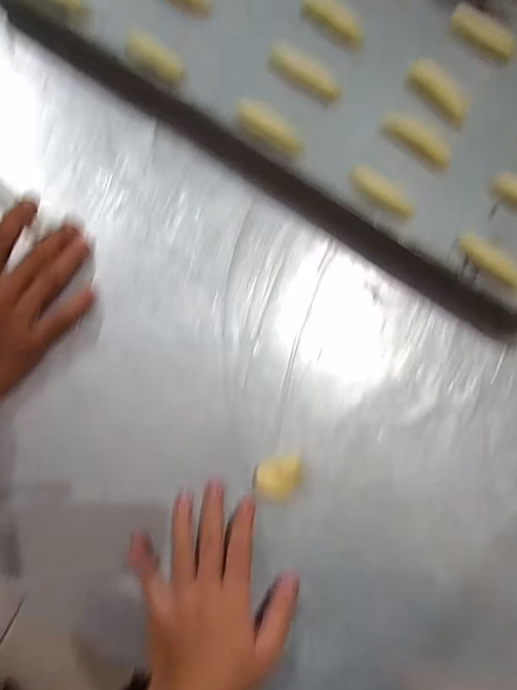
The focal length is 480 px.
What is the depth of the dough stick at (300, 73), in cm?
45.2
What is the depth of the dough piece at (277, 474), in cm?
41.2
